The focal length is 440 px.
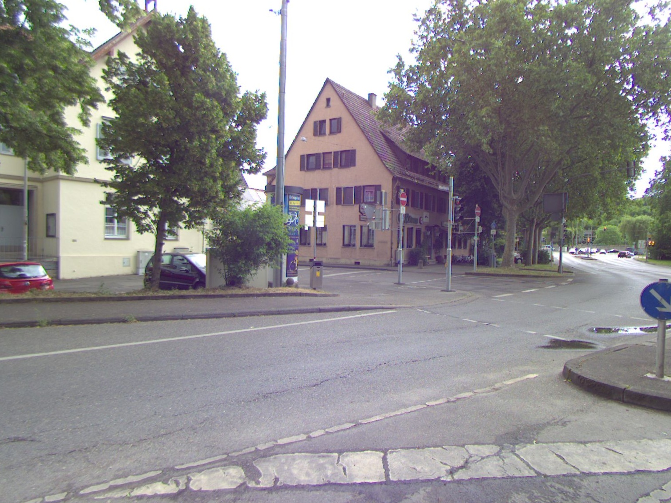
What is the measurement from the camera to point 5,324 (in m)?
7.37

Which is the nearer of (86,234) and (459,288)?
(459,288)

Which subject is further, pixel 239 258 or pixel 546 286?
pixel 546 286

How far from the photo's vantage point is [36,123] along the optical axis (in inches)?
493

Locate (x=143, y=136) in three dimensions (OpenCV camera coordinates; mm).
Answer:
(-4565, -2627, 10486)

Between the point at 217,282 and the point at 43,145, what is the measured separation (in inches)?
254

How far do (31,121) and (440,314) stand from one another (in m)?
12.3

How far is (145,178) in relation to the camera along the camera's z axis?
33.3 feet

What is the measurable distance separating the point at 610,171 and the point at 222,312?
105ft

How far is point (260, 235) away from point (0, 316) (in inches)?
232

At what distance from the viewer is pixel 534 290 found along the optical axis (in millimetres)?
16030

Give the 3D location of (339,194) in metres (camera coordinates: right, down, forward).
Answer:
(0.34, -4.37, 34.68)

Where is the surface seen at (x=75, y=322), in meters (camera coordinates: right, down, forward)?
(-4.50, 1.18, 7.70)

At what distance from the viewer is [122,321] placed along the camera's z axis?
26.1 ft

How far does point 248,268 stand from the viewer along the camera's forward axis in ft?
46.4

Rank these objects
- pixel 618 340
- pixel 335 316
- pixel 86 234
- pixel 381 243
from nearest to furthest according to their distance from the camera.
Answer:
1. pixel 618 340
2. pixel 335 316
3. pixel 86 234
4. pixel 381 243

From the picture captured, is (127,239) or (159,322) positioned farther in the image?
(127,239)

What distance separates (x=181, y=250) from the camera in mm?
24903

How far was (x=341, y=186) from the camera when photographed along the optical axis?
3477 centimetres

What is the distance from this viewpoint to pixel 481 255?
37582mm

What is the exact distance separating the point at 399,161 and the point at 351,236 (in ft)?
23.6

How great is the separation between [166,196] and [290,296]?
4.06 m

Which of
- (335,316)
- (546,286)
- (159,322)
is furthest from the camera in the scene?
(546,286)
